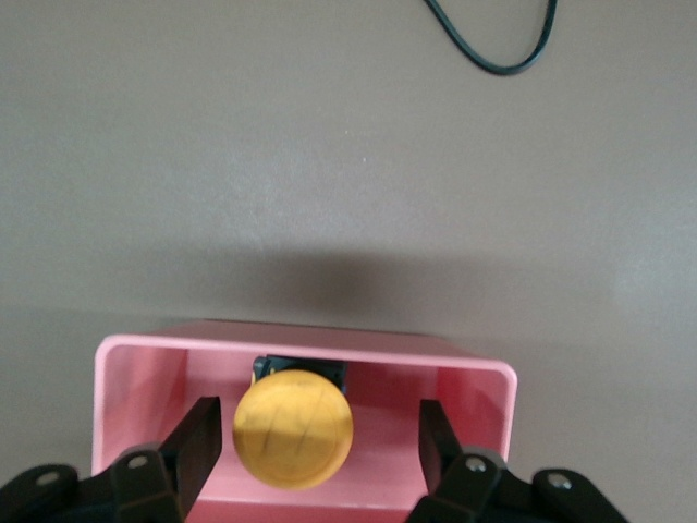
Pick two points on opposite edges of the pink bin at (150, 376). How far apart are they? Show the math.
Real size ≈ 14.5 cm
Edges: (93, 418), (509, 430)
Size in the image = √((509 - 93)² + (430 - 418)²) = 416 px
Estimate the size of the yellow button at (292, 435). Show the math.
Real size ≈ 3.7 cm
Edges: (292, 369), (292, 488)
Size in the image = 488 - 369 = 119 px
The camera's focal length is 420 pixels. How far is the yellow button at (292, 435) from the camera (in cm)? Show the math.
Distance from the camera = focal length · real size / size in the image = 420 · 3.7 / 119 = 13.1 cm
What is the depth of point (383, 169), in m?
0.213
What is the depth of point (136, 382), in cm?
16.1
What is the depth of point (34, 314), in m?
0.205
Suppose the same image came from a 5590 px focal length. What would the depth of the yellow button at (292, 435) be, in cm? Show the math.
Distance from the camera = focal length · real size / size in the image = 5590 · 3.7 / 119 = 173.8 cm
